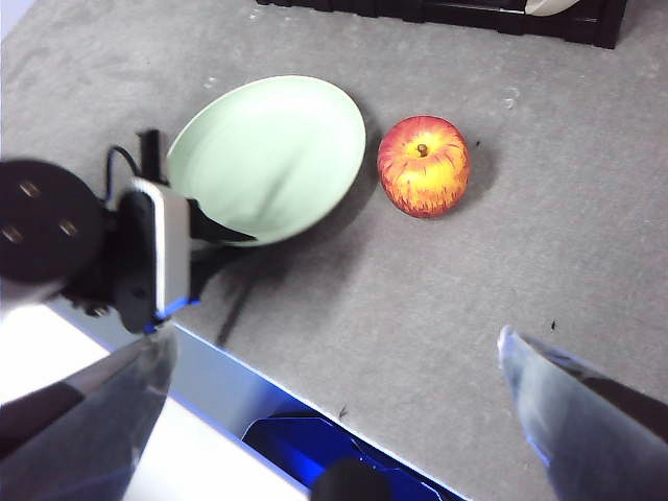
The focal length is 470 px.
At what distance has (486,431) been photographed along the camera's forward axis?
0.32 metres

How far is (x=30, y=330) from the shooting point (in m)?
0.48

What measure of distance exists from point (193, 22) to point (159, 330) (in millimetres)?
459

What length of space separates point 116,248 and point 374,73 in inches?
12.24

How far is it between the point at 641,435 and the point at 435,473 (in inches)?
10.23

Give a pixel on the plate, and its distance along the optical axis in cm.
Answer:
(275,151), 47.1 cm

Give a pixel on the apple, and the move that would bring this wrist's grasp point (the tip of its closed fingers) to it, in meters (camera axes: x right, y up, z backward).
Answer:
[423,164], offset (0.058, 0.087, -0.206)

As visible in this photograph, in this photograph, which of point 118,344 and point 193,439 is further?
point 118,344

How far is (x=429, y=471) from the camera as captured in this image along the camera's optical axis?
0.32 metres

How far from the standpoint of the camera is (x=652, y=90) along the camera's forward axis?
1.227 ft

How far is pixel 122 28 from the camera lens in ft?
2.12

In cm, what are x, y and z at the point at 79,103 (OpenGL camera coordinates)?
(-33.7, 18.6, -60.6)

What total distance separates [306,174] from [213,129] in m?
0.13

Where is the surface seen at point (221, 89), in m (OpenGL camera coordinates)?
(-0.137, 0.181, -0.535)

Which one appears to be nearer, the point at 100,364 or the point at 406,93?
the point at 100,364

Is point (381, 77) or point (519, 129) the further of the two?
point (381, 77)

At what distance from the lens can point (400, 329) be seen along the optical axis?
14.19 inches

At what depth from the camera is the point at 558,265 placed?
34.3cm

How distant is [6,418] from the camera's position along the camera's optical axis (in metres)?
0.08
